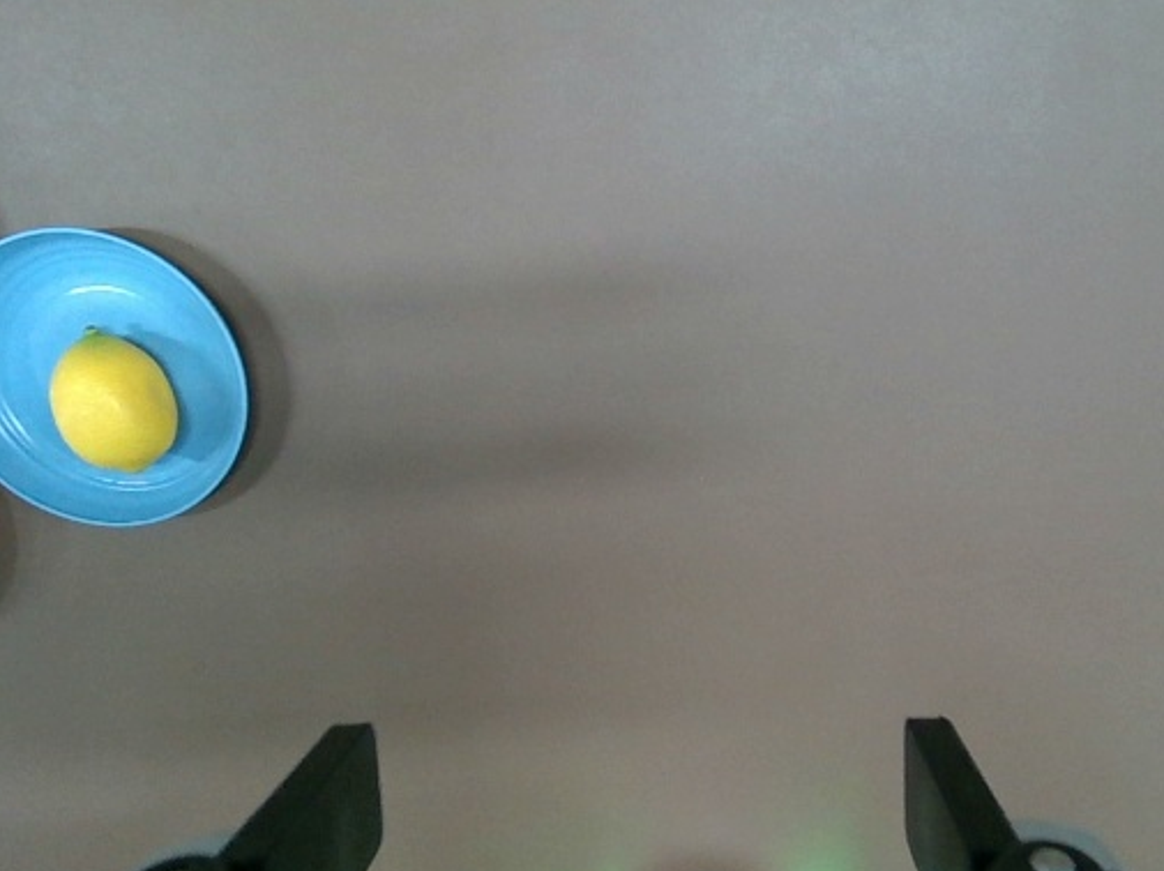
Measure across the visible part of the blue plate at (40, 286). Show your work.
True size ≈ 19.6 cm
Edge pixels: (104, 233), (104, 524)
Apparent size = 524 − 233 = 291 px
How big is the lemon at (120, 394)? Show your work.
True size ≈ 7.2 cm
Edge pixels: (80, 454), (147, 355)
Apparent size = √((147 − 80)² + (454 − 355)²) = 120 px
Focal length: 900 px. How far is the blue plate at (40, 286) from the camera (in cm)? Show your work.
Depth = focal length × true size / apparent size = 900 × 19.6 / 291 = 60.6 cm
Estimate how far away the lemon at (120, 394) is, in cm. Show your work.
Depth = focal length × true size / apparent size = 900 × 7.2 / 120 = 54.0 cm
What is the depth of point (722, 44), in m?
0.54
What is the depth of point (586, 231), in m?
0.57
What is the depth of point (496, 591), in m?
0.64
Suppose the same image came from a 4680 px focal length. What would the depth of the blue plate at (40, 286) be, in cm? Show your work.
Depth = focal length × true size / apparent size = 4680 × 19.6 / 291 = 315.2 cm
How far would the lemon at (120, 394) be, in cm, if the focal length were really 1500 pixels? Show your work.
Depth = focal length × true size / apparent size = 1500 × 7.2 / 120 = 90.0 cm
